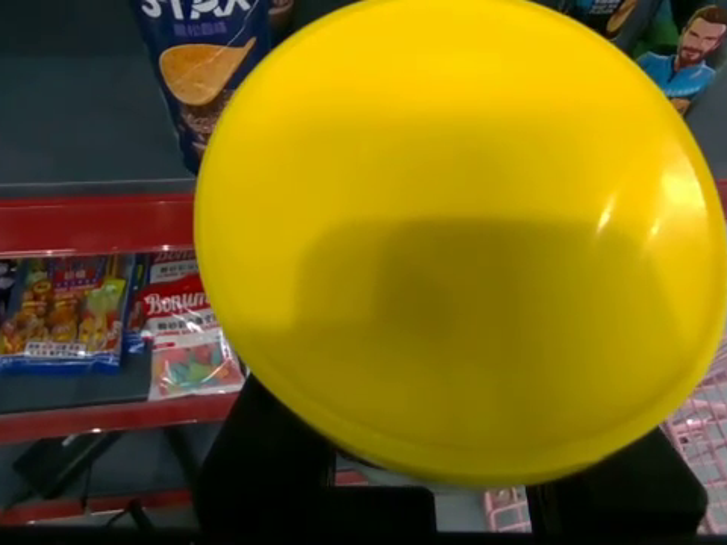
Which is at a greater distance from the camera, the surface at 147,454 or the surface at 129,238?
the surface at 147,454
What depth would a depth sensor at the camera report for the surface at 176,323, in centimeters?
70.8 centimeters
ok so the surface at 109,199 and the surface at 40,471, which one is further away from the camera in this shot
the surface at 40,471
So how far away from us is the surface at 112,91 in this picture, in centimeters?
38.6 centimeters
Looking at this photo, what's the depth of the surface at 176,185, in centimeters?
34.0 centimeters
